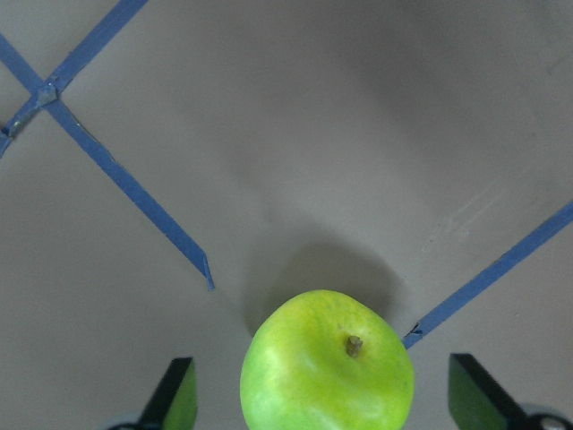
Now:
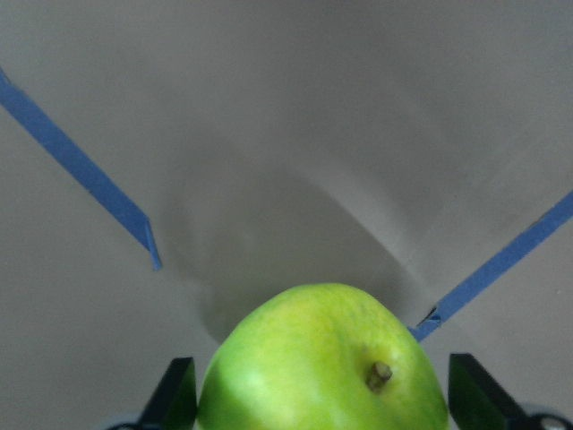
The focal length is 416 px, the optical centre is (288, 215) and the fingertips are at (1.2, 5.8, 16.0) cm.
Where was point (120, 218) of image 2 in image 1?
[186, 253]
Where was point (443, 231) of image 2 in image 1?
[422, 266]
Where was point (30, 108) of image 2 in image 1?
[127, 178]
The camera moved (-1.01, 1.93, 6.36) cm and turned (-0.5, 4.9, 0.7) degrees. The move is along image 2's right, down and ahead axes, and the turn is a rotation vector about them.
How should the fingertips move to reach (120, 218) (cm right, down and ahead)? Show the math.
Match in image 1: (186, 253)
Lens distortion: small
Corrected for the turn = (186, 253) rotated by (0.5, -4.9, -0.7) degrees = (148, 252)
Shift in y = 252 − 218 = 34 px
Pixels from centre = 252 − 215 = 37 px
Depth = (focal length × move down − pixels from centre × move ahead) ÷ shift = (416 × 1.93 − 37 × 6.36) ÷ 34 = (802.88 − 235.32) ÷ 34 = 567.56 ÷ 34 = 16.7 cm
Right of the camera = (x − centre x) × depth ÷ focal length = (120 − 288) × 16.7 ÷ 416 = -6.7 cm
Down from the camera = (y − centre y) × depth ÷ focal length = (218 − 215) × 16.7 ÷ 416 = 0.1 cm
From the fingertips = (right, down, depth) − fingertips = (-6.7, 0.1, 16.7) − (1.2, 5.8, 16.0) = (-7.9, -5.7, 0.7) cm
Between the fingers? no
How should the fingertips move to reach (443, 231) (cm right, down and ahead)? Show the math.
Match in image 1: (422, 266)
Lens distortion: small
Corrected for the turn = (422, 266) rotated by (0.5, -4.9, -0.7) degrees = (384, 260)
Shift in x = 384 − 443 = -59 px
Pixels from centre = 384 − 288 = 96 px
Depth = (focal length × move right − pixels from centre × move ahead) ÷ shift = (416 × (-1.01) − 96 × 6.36) ÷ (-59) = (-420.16 − 610.56) ÷ (-59) = -1030.72 ÷ (-59) = 17.5 cm
Right of the camera = (x − centre x) × depth ÷ focal length = (443 − 288) × 17.5 ÷ 416 = 6.5 cm
Down from the camera = (y − centre y) × depth ÷ focal length = (231 − 215) × 17.5 ÷ 416 = 0.7 cm
From the fingertips = (right, down, depth) − fingertips = (6.5, 0.7, 17.5) − (1.2, 5.8, 16.0) = (5.3, -5.1, 1.5) cm
Between the fingers? no
